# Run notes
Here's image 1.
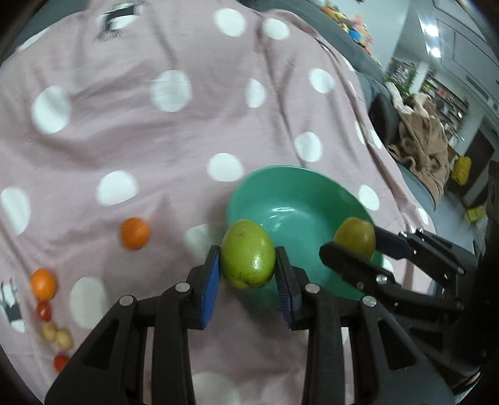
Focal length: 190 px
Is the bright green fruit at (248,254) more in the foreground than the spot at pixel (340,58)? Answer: Yes.
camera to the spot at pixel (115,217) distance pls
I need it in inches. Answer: 8.3
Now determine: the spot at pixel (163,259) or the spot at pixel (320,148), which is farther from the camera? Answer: spot at pixel (320,148)
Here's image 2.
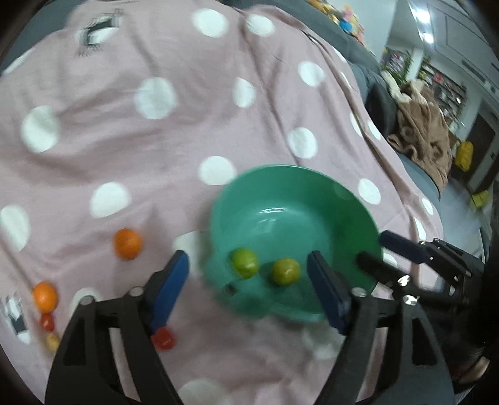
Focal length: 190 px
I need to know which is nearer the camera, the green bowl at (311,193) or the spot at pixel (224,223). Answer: spot at pixel (224,223)
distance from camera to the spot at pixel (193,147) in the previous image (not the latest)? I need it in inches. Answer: 12.7
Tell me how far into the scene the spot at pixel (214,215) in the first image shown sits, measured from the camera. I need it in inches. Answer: 10.4
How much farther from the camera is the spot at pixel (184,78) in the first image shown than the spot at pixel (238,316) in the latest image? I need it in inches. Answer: 3.3
